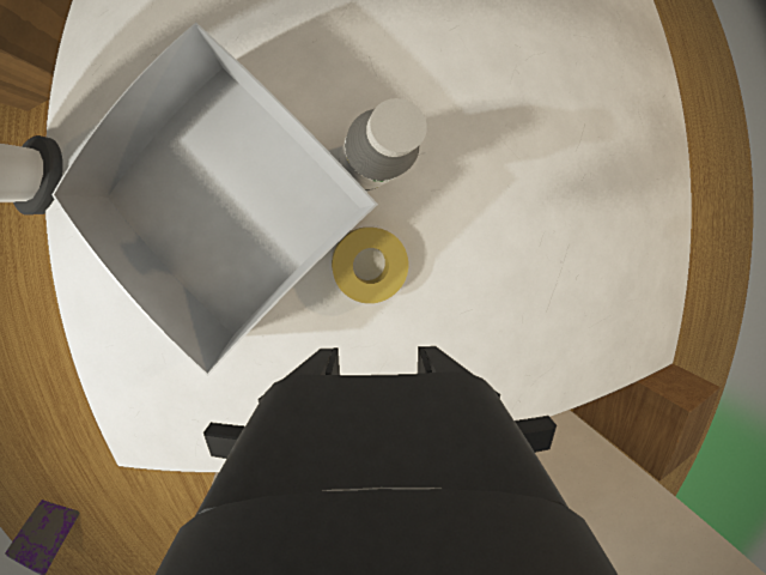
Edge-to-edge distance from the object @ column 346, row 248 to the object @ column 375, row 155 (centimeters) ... 3.3 centimetres
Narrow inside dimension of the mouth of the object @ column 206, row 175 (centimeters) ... 17.1 centimetres
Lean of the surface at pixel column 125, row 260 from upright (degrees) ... 0 degrees
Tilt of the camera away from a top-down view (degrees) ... 16 degrees
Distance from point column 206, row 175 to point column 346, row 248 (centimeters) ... 14.8 centimetres
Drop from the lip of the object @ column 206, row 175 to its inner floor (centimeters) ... 8.4 centimetres
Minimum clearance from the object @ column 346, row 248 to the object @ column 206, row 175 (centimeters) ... 0.7 centimetres
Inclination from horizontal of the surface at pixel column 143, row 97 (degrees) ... 90 degrees
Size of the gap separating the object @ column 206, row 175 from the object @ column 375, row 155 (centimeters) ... 0.5 centimetres
